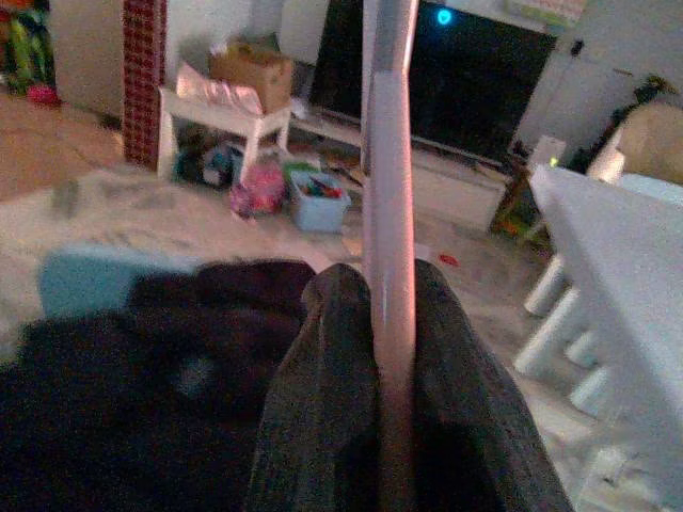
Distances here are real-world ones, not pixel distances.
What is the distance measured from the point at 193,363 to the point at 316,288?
241 mm

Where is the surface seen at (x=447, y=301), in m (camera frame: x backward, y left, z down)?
(-0.074, -0.019, 0.009)

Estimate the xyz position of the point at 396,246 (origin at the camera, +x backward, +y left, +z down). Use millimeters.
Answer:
(-71, -9, 0)

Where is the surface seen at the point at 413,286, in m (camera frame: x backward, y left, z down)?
(-0.070, -0.012, 0.006)

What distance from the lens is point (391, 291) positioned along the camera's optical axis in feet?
0.23

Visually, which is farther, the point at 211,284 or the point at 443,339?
the point at 211,284

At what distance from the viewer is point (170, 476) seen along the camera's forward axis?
0.21m

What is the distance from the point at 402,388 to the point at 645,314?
0.46 m

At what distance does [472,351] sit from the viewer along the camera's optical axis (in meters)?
0.06

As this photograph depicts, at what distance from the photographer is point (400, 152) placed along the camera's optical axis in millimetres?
77

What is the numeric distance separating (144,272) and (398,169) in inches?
15.63

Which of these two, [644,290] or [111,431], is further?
[644,290]

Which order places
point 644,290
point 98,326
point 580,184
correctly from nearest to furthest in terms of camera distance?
point 98,326
point 644,290
point 580,184

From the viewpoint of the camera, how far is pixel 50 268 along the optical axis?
0.41 meters

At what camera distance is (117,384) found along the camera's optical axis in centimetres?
26.4

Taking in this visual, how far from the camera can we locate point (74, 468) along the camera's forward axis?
8.64 inches

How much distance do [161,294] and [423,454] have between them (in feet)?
1.11

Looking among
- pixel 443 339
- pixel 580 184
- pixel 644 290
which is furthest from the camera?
pixel 580 184

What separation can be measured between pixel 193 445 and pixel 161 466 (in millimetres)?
17

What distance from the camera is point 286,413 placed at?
61mm

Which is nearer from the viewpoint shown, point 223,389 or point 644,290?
point 223,389

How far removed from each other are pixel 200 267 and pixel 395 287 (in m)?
0.38

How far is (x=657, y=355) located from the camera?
35.2 cm
